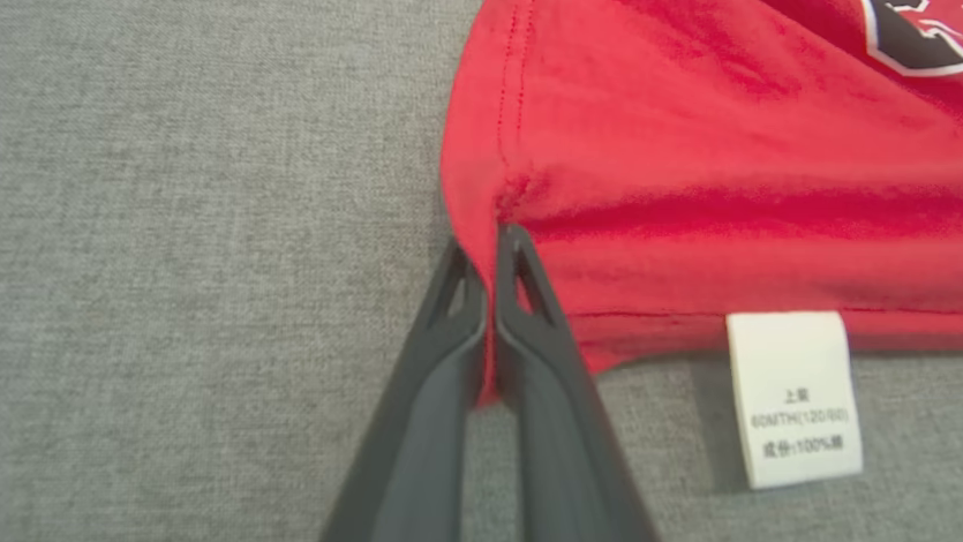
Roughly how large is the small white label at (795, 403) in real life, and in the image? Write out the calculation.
Physical span ≈ 3.4 cm
Endpoints: (783, 313), (806, 481)
Span in the image = √((806 − 783)² + (481 − 313)²) = 170 px
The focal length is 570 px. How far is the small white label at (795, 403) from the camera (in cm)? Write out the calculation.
Depth = focal length × physical span ÷ span in the image = 570 × 3.4 ÷ 170 = 11.4 cm
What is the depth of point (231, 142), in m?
0.131
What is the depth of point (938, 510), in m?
0.112
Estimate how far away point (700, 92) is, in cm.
16.6
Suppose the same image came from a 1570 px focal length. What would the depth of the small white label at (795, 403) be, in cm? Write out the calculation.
Depth = focal length × physical span ÷ span in the image = 1570 × 3.4 ÷ 170 = 31.4 cm
